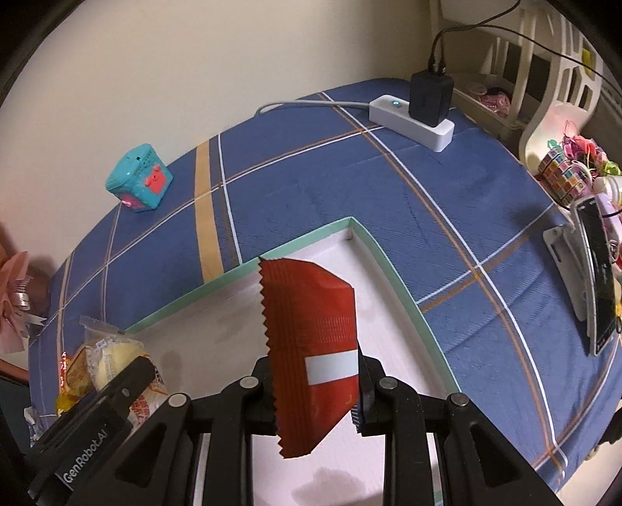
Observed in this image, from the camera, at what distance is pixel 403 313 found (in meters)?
0.169

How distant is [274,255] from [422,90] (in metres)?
0.243

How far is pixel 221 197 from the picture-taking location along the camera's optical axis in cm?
26.5

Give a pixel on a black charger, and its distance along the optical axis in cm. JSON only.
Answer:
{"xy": [420, 113], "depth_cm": 21.8}

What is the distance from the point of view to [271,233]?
0.230 m

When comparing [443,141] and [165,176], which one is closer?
[443,141]

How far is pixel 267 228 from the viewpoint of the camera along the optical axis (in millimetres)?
233

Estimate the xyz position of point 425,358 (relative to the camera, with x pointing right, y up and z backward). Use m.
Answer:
(0.081, -0.061, -0.154)

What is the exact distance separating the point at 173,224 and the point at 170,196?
68mm

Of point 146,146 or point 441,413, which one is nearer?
point 441,413

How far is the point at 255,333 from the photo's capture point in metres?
0.192

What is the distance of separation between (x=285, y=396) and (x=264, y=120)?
40.1 cm

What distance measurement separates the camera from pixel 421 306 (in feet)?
0.583

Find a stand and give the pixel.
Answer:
[595,288]

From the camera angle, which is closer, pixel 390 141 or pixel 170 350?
pixel 170 350

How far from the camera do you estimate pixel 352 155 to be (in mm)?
257

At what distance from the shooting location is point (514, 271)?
0.169m

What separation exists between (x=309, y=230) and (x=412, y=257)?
0.320ft

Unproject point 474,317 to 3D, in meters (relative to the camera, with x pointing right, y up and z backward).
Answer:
(0.132, -0.035, -0.165)
